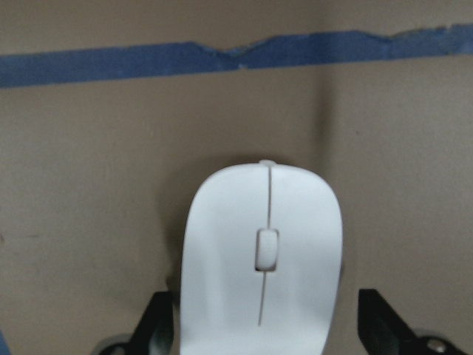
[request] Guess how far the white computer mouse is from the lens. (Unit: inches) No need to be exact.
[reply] Around 5 in.
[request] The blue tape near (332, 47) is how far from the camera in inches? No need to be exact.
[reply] Around 4 in.
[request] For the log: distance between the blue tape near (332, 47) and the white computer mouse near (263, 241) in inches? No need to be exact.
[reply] Around 3 in.
